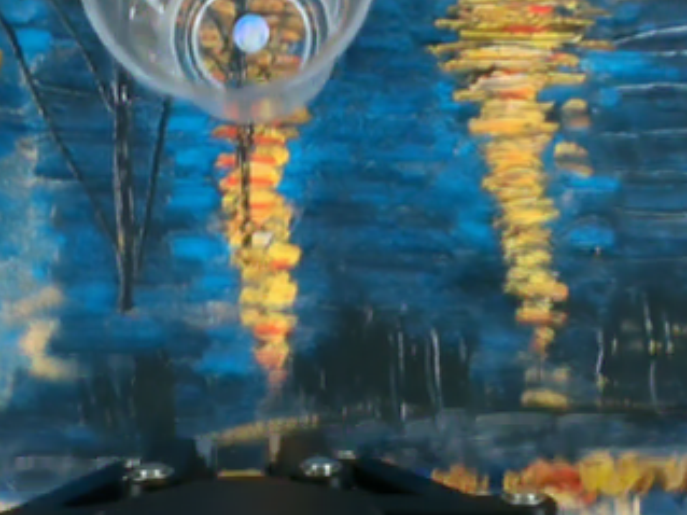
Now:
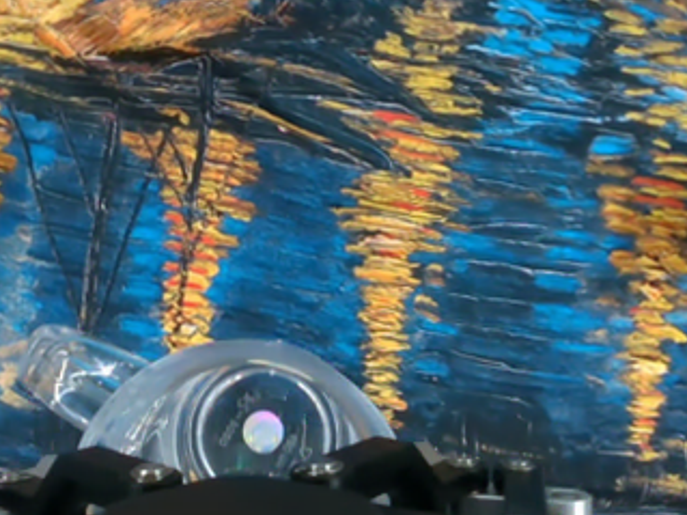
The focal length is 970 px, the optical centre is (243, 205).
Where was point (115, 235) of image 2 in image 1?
[146, 132]
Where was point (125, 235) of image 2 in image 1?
[160, 130]
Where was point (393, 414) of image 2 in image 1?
[550, 304]
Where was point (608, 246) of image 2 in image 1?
out of view
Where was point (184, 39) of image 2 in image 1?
out of view
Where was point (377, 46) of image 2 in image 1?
out of view
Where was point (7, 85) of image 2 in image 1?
out of view
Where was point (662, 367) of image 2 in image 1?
out of view
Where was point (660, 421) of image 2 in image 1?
out of view
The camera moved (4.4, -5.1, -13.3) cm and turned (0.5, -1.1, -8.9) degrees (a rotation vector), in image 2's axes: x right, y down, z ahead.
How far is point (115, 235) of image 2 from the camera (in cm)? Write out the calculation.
In image 1: (146, 132)
Lens distortion: small
Without the rotation = (146, 132) rotated by (-0.5, 1.1, 8.9) degrees = (177, 128)
Shift in y = 128 - 235 = -107 px
Pixels from centre = 128 - 205 = -77 px
Depth = (focal length · move down - pixels from centre · move ahead) / shift = (970 · (-5.1) - (-77) · (-13.3)) / (-107) = (-4947 - 1024.1) / (-107) = -5971.1 / (-107) = 55.8 cm
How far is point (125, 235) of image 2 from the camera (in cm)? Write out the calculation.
In image 1: (160, 130)
Lens distortion: small
Without the rotation = (160, 130) rotated by (-0.5, 1.1, 8.9) degrees = (191, 128)
Shift in y = 128 - 235 = -107 px
Pixels from centre = 128 - 205 = -77 px
Depth = (focal length · move down - pixels from centre · move ahead) / shift = (970 · (-5.1) - (-77) · (-13.3)) / (-107) = (-4947 - 1024.1) / (-107) = -5971.1 / (-107) = 55.8 cm
